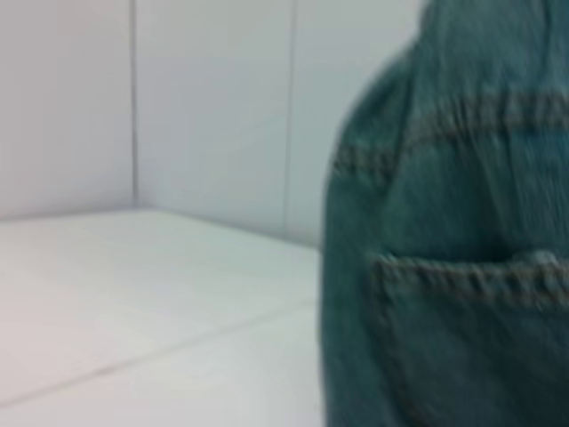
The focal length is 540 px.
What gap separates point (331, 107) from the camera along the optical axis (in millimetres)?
858

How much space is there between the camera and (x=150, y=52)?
1103mm

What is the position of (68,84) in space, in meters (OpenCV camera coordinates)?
(-0.383, -0.241, 0.993)

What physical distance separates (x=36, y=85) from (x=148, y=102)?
9.13 inches

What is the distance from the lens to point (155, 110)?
111.8cm

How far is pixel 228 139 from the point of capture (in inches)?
39.54

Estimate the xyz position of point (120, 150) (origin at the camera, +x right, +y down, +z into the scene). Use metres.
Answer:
(-0.323, -0.134, 1.107)

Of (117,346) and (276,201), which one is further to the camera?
(276,201)

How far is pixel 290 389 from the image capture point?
1.366 ft

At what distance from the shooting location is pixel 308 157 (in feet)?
2.945

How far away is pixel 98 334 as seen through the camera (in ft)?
1.620

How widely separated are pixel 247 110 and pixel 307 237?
0.825 feet

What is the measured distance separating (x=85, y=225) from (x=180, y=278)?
1.210 feet

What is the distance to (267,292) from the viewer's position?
2.116ft

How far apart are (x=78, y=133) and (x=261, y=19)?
405 millimetres

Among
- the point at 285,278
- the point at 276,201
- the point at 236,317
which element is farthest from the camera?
the point at 276,201

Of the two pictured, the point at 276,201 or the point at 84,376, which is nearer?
the point at 84,376

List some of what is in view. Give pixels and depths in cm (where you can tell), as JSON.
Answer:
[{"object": "wall", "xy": [213, 107], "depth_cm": 101.6}, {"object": "denim", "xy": [452, 266]}]
